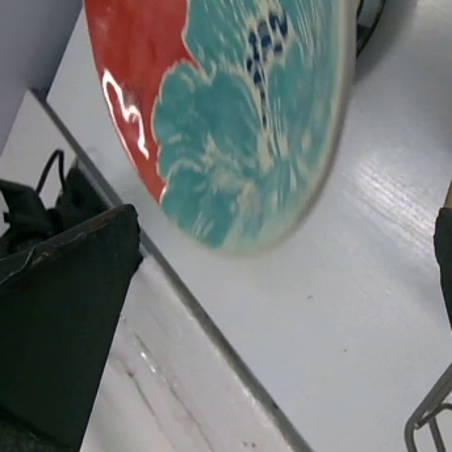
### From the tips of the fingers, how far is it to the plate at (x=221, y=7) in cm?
10.7

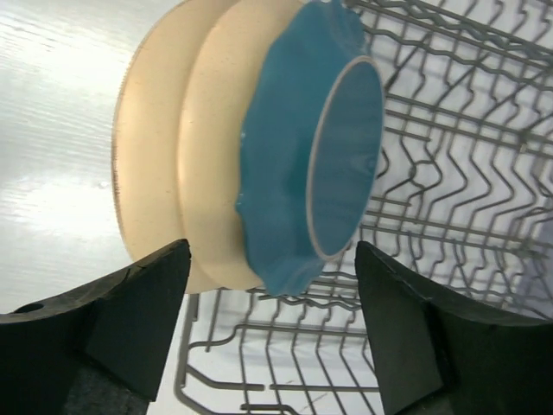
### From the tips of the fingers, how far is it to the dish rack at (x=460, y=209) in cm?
30.4

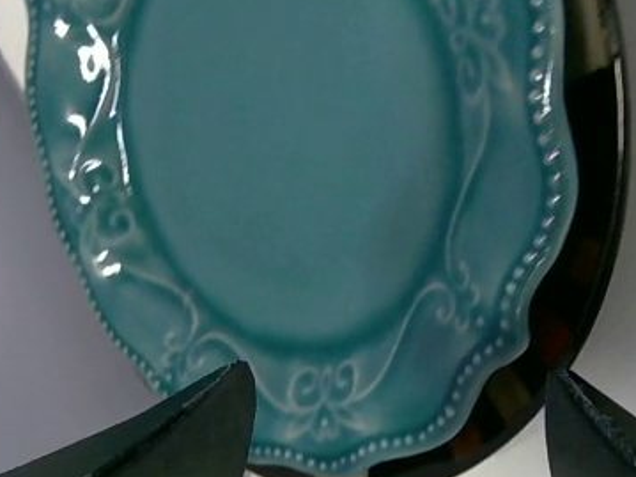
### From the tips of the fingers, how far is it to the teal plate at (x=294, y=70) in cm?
10.1

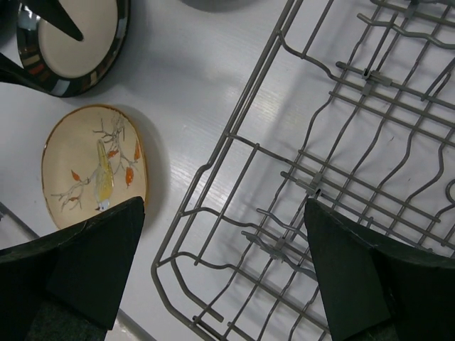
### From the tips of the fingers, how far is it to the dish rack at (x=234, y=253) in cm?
20.7

